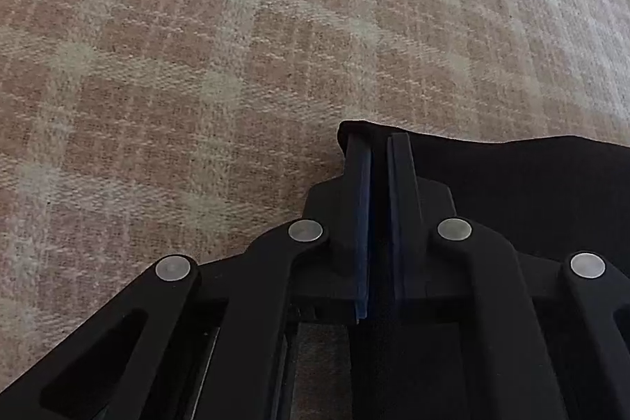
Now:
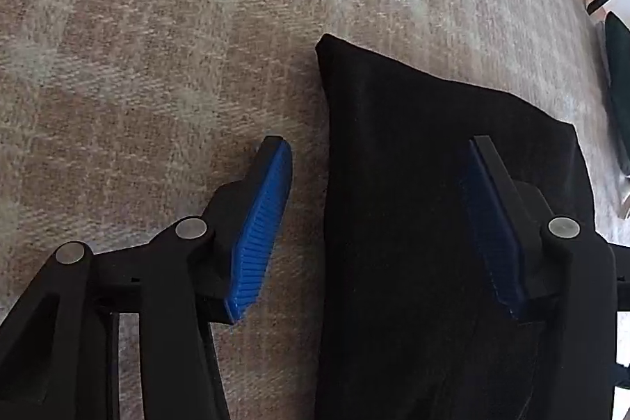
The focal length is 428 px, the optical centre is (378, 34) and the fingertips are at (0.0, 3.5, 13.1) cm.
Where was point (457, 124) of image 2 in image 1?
[523, 186]
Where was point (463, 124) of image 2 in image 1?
[530, 184]
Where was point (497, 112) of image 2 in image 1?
[569, 162]
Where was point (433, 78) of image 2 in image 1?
[477, 140]
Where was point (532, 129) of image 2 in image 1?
[607, 168]
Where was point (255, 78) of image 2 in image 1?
[266, 175]
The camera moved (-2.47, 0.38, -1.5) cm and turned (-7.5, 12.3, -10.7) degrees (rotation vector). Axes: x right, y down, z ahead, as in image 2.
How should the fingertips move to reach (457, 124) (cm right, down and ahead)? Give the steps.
Match in image 1: (523, 186)
Lens distortion: too large to triangulate
Depth ≈ 17.4 cm
Right of the camera = (x - centre x) × depth / focal length = (457 - 378) × 17.4 / 428 = 3.2 cm
Down from the camera = (y - centre y) × depth / focal length = (124 - 34) × 17.4 / 428 = 3.7 cm
Offset = (right, down, depth) - fingertips = (3.2, 3.7, 17.4) - (0.0, 3.5, 13.1) = (3.2, 0.2, 4.3) cm
Between the fingers? no
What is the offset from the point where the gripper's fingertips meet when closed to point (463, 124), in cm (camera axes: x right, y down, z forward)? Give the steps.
Match in image 1: (530, 184)
Lens distortion: too large to triangulate
Depth ≈ 17.7 cm
Right of the camera = (x - centre x) × depth / focal length = (463 - 378) × 17.7 / 428 = 3.5 cm
Down from the camera = (y - centre y) × depth / focal length = (124 - 34) × 17.7 / 428 = 3.7 cm
Offset = (right, down, depth) - fingertips = (3.5, 3.7, 17.7) - (0.0, 3.5, 13.1) = (3.5, 0.2, 4.6) cm
Between the fingers? no
